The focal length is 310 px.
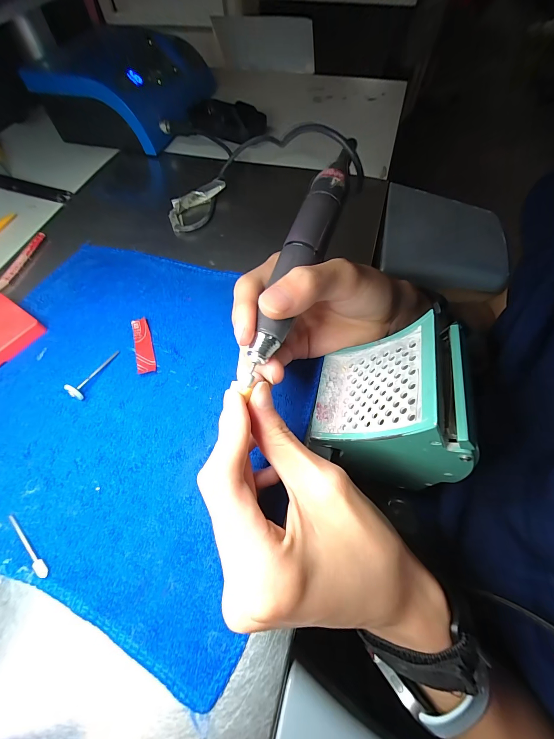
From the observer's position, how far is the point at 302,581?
0.395ft

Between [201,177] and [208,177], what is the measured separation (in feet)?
0.04

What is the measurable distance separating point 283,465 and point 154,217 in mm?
316

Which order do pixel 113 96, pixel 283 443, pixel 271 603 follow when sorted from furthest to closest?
pixel 113 96 > pixel 283 443 > pixel 271 603

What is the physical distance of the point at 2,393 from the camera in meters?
0.24

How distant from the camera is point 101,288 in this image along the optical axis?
28.8cm

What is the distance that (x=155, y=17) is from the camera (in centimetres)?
64.3

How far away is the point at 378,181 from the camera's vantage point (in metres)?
0.37

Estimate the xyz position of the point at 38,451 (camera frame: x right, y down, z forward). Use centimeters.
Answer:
(-16.8, 5.7, 21.5)

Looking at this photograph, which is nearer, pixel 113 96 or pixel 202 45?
pixel 113 96

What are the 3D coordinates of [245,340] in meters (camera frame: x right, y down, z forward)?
(-0.017, -0.015, 0.165)

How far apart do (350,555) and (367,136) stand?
66.8 centimetres

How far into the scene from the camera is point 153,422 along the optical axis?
224 mm

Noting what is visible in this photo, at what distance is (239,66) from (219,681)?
0.88 metres

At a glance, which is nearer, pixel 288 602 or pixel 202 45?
pixel 288 602

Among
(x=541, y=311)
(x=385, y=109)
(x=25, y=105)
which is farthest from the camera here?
(x=385, y=109)

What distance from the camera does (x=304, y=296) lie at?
0.531ft

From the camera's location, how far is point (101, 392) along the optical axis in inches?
9.27

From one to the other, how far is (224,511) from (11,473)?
180 mm

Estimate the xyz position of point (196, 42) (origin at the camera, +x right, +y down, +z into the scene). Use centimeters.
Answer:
(-17.6, -71.3, 66.8)

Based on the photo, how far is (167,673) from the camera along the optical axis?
0.16 metres

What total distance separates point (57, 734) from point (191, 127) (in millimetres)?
565
